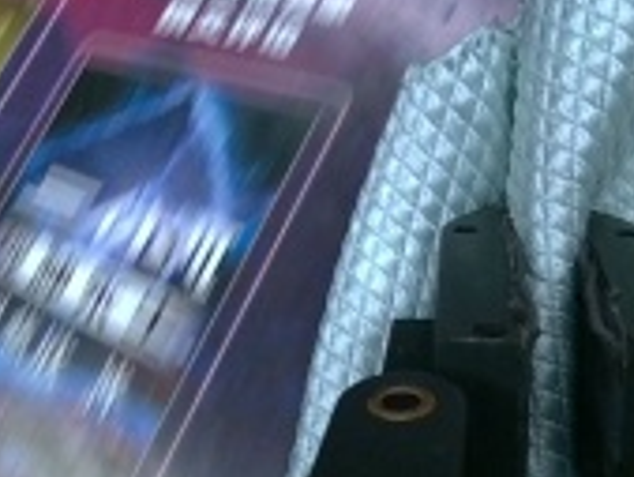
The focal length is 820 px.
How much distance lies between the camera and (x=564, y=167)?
8.9cm

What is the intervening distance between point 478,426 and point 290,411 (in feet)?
0.127

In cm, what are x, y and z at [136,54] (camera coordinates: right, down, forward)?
(-2.5, -2.7, 12.7)

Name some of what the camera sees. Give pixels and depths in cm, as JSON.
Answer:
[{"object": "magazine", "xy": [54, 140], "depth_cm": 12.7}]

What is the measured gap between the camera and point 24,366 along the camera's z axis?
0.120m

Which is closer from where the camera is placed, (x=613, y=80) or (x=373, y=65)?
(x=613, y=80)

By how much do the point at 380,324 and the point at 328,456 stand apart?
0.032m

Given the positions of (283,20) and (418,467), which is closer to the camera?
(418,467)

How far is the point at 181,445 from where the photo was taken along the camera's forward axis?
112 millimetres

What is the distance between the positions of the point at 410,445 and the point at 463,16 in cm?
7.4

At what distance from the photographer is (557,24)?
8.9cm

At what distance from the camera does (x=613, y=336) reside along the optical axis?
7.3 centimetres

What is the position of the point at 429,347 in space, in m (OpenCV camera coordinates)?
(0.012, 0.011, 0.082)

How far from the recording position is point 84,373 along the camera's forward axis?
118mm

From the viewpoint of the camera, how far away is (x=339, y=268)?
10.1cm

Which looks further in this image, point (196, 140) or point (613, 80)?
point (196, 140)

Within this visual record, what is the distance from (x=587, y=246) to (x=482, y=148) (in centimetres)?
1.8

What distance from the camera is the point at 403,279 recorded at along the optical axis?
0.095 metres
